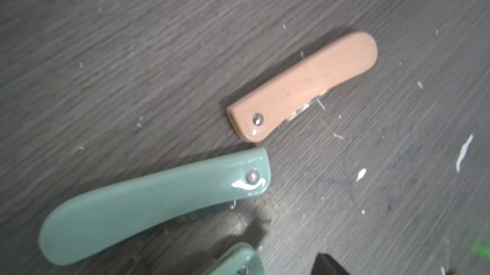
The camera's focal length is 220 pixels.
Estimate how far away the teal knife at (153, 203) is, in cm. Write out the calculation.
Actual size ~ 2.0 cm
Opposite edges: (144, 176), (161, 223)
Apparent size = sqrt((161 - 144)**2 + (223 - 176)**2) = 50 px
Depth = focal length * actual size / apparent size = 220 * 2.0 / 50 = 8.8 cm
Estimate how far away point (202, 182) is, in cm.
9.7
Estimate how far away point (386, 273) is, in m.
0.147
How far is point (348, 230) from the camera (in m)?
0.135
